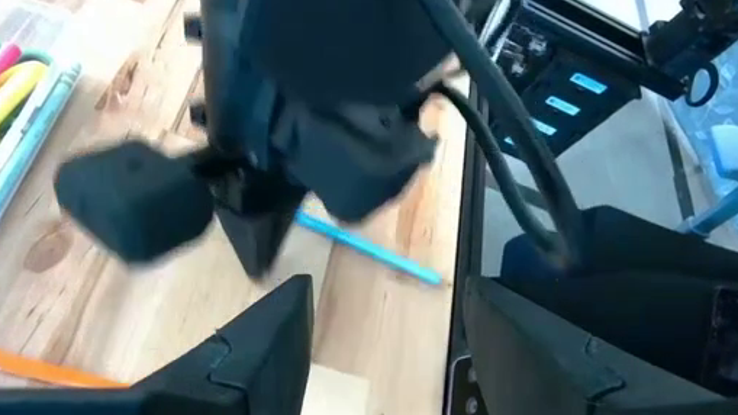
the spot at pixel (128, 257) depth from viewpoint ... 7 in
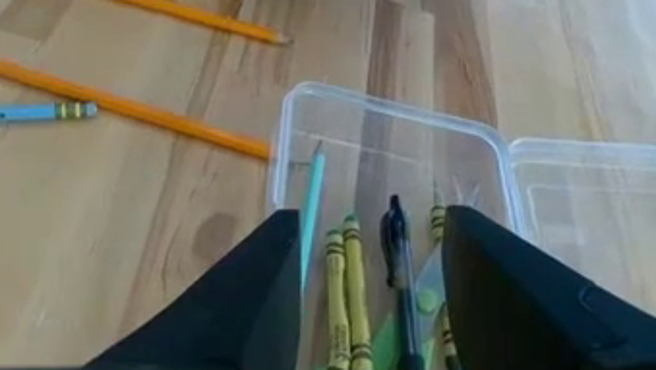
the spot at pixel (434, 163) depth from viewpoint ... 14 in
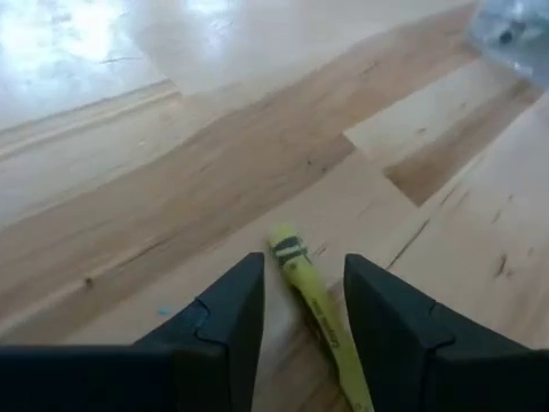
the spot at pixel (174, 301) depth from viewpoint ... 4 in
